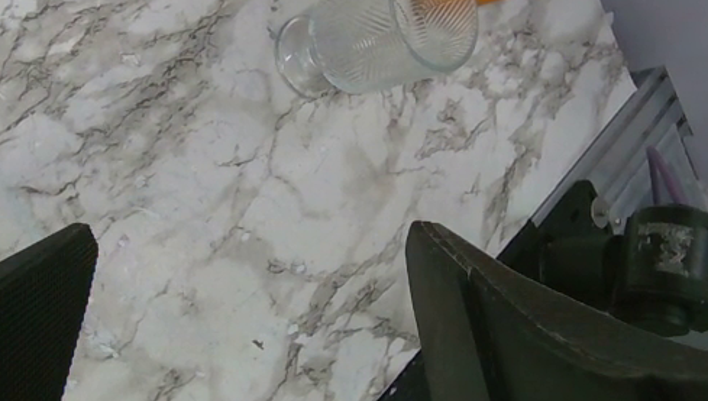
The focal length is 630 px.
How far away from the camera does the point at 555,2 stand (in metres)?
0.62

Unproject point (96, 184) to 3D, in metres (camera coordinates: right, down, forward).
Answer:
(-0.137, -0.008, 0.320)

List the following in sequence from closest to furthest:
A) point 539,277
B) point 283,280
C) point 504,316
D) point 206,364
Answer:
point 504,316 → point 206,364 → point 283,280 → point 539,277

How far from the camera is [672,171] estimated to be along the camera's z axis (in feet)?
2.39

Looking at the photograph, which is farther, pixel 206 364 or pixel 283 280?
pixel 283 280

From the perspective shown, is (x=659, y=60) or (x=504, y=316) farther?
(x=659, y=60)

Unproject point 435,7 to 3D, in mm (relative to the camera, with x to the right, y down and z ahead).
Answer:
(43, -104, 338)

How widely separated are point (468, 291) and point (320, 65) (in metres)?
0.27

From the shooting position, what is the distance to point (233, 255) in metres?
0.37

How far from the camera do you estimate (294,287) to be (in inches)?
15.81

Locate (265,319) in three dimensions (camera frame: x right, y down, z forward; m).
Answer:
(-0.055, 0.072, 0.386)

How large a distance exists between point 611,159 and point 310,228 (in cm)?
38.0

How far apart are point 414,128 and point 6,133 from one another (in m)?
0.29

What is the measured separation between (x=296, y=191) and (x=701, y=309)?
0.919 ft

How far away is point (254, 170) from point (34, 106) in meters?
0.14

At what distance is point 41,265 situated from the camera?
11.1 cm

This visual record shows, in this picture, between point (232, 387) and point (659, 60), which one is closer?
point (232, 387)

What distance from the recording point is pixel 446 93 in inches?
19.93

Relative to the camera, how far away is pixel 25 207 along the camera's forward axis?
296 mm

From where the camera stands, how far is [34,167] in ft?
0.98

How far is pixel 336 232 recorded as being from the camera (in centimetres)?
42.6

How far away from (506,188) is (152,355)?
331 mm

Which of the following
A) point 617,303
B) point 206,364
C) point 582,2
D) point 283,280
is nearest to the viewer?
point 206,364
